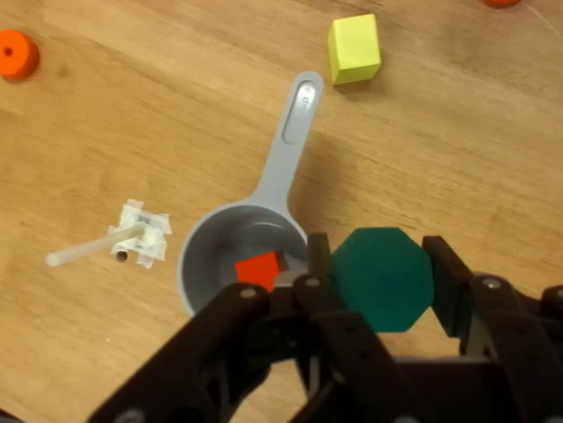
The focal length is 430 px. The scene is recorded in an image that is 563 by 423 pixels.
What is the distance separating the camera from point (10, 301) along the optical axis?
1.142 feet

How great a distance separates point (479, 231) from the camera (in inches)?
11.57

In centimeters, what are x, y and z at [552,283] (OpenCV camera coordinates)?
(18.4, 4.9, 28.6)

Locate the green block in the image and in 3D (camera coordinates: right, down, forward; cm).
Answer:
(383, 278), at (3.6, 2.4, 15.2)

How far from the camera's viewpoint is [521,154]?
29.0 centimetres

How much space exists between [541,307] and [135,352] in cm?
29.2

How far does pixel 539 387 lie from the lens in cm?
7.6

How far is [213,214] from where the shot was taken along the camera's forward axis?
0.856ft

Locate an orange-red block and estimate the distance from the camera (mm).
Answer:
(259, 271), 278 mm

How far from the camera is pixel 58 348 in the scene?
0.341m

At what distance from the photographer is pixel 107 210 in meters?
0.337

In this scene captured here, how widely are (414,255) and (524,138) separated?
0.630ft

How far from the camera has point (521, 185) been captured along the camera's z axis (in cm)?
29.0

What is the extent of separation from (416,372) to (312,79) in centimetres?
20.3

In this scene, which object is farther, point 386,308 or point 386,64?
point 386,64

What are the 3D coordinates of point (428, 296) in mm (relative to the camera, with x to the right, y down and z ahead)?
(53, 31, 152)

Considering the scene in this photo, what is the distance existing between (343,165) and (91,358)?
24.2 cm

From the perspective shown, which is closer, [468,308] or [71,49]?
[468,308]

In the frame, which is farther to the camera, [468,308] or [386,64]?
[386,64]
